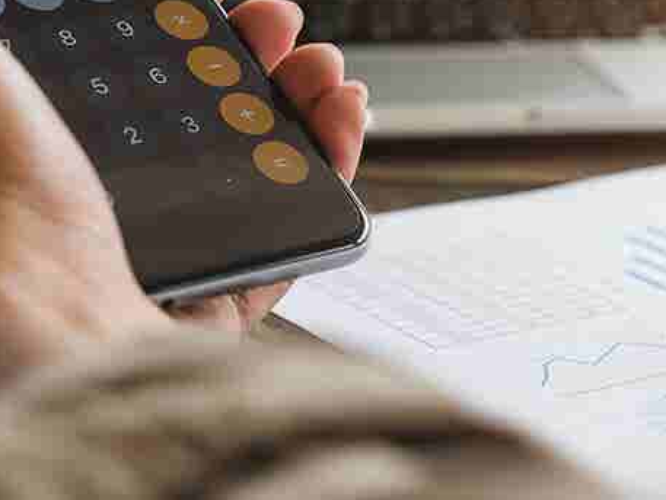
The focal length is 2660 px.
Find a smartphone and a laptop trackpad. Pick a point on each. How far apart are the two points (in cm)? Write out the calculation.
Smartphone: pixel (107, 34), depth ≈ 63.3 cm
Laptop trackpad: pixel (475, 79), depth ≈ 82.7 cm
Gap across the image ≈ 8.8 cm
Depth gap = 82.7 - 63.3 = 19.4 cm
Total distance = √(gap across the image² + depth gap²) = √(8.8² + 19.4²) = 21.3 cm
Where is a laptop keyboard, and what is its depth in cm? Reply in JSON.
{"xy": [520, 12], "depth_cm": 90.8}
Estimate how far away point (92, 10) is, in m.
0.637
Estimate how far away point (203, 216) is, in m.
0.593
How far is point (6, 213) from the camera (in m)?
0.497
